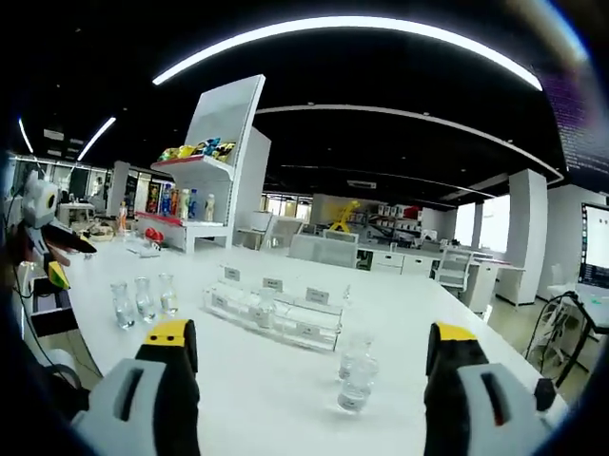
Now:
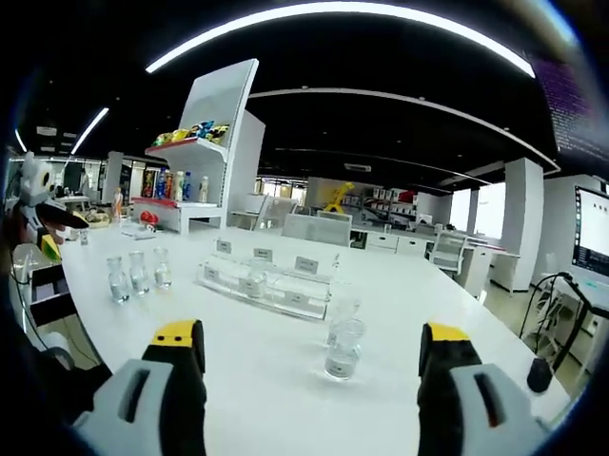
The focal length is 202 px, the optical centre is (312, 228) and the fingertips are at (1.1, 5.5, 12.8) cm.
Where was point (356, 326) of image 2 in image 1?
[370, 364]
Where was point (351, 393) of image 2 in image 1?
[363, 424]
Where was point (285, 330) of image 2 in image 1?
[296, 362]
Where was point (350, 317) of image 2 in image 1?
[363, 353]
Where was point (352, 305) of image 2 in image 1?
[364, 342]
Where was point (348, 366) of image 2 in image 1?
[361, 401]
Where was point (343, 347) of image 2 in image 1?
[356, 382]
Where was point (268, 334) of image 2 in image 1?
[279, 367]
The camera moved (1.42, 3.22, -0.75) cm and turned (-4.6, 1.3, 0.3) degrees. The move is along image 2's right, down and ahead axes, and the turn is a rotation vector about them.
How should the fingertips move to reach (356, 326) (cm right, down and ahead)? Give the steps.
In image 1: (370, 364)
Lens distortion: too large to triangulate
Depth by eye: about 22.8 cm
Right of the camera: about 5.5 cm
Down from the camera: about 12.3 cm
From the fingertips = (right, down, depth) - fingertips = (5.5, 12.3, 22.8) - (1.1, 5.5, 12.8) = (4.4, 6.8, 10.0) cm
Between the fingers? no
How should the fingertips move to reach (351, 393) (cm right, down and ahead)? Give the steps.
In image 1: (363, 424)
Lens distortion: too large to triangulate
Depth by eye: about 19.4 cm
Right of the camera: about 5.1 cm
Down from the camera: about 21.7 cm
From the fingertips = (right, down, depth) - fingertips = (5.1, 21.7, 19.4) - (1.1, 5.5, 12.8) = (4.0, 16.2, 6.6) cm
Between the fingers? no
